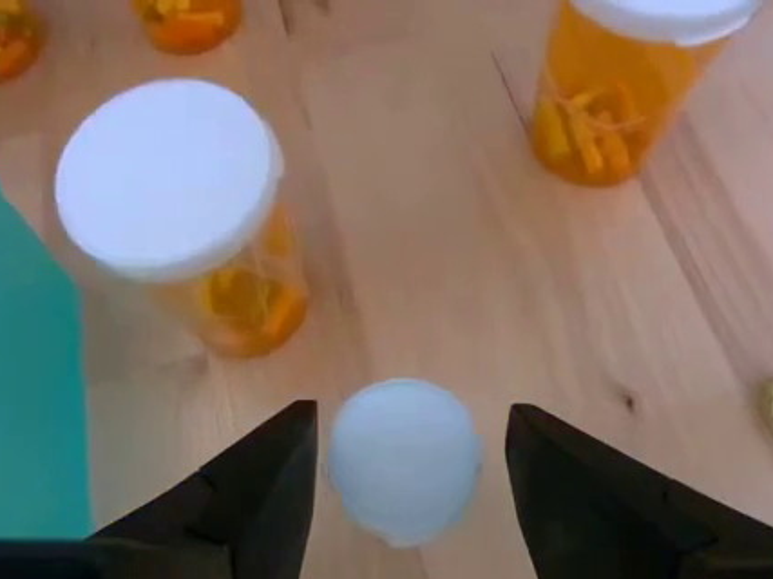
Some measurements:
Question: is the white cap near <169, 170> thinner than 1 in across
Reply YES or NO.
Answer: NO

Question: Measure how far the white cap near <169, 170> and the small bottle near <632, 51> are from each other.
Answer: 4.2 in

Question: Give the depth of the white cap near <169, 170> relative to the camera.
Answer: 4.7 in

